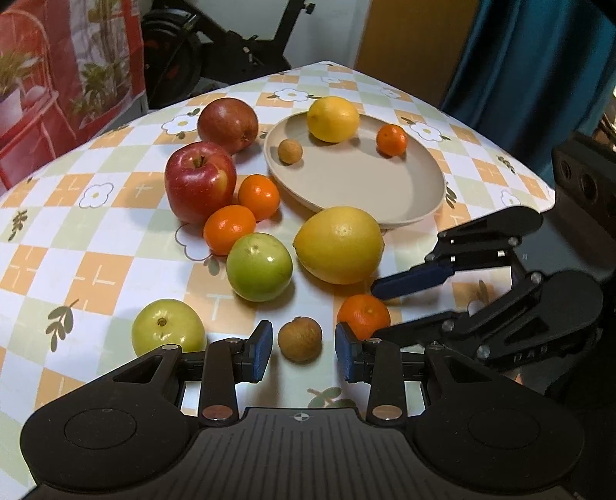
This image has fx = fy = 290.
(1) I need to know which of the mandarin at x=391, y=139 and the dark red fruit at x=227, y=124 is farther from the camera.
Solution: mandarin
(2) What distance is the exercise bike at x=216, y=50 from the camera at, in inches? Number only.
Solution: 37.4
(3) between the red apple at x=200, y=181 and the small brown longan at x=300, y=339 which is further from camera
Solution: red apple
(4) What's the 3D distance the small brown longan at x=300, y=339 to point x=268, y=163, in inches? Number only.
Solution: 6.3
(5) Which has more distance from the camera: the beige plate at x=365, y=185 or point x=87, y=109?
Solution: point x=87, y=109
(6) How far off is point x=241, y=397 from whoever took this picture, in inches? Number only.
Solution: 6.4
